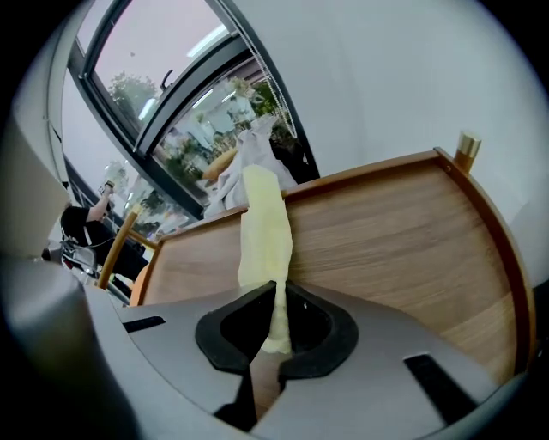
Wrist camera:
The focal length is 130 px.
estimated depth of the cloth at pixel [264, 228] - 12.8 centimeters
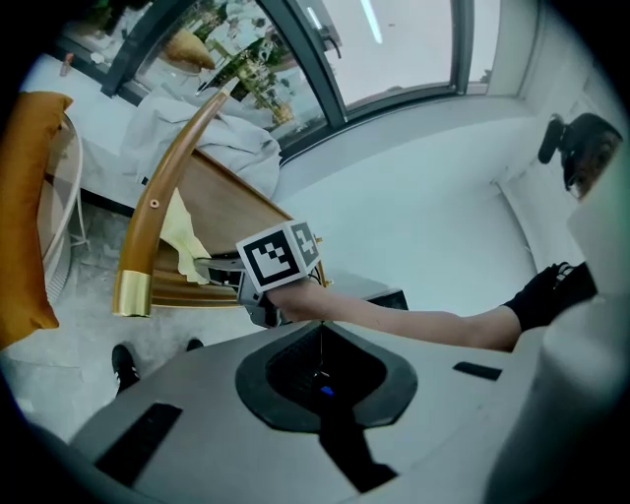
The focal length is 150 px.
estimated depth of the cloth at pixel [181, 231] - 18.4 centimeters
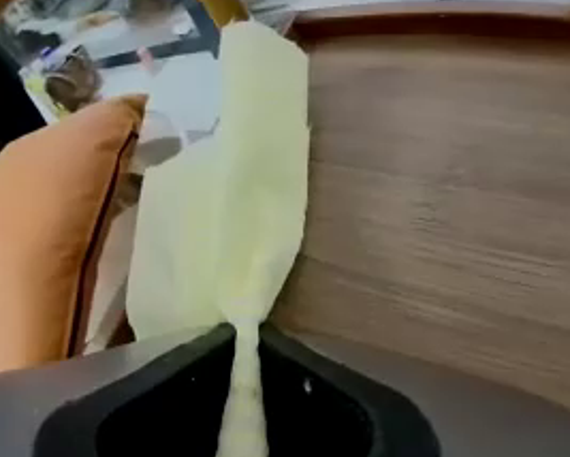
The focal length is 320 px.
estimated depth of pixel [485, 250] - 10.1 centimeters
